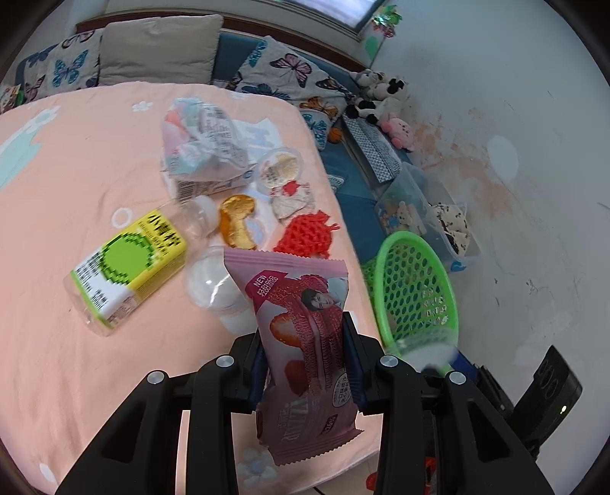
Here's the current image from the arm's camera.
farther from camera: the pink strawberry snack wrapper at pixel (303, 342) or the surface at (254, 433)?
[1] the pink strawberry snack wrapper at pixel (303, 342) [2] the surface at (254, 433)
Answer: [2] the surface at (254, 433)
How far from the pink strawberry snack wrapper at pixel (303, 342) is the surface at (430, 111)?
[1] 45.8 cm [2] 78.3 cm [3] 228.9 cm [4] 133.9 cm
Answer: [4] 133.9 cm
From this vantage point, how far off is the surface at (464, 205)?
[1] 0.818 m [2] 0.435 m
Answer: [1] 0.818 m
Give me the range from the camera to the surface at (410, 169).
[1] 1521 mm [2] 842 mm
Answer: [2] 842 mm
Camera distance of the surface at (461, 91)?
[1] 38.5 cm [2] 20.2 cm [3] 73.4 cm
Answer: [3] 73.4 cm
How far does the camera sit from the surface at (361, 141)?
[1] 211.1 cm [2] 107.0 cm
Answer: [2] 107.0 cm
